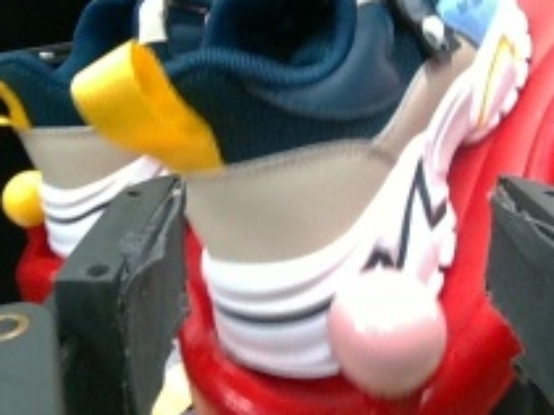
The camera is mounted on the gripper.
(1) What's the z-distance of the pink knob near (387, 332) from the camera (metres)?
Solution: 0.139 metres
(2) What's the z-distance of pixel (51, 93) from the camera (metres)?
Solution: 0.245 metres
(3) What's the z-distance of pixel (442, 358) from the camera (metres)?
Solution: 0.146 metres
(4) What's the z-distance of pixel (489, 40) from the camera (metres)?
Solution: 0.212 metres
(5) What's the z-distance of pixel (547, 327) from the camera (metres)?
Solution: 0.083 metres
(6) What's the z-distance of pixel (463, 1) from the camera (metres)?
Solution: 0.220 metres
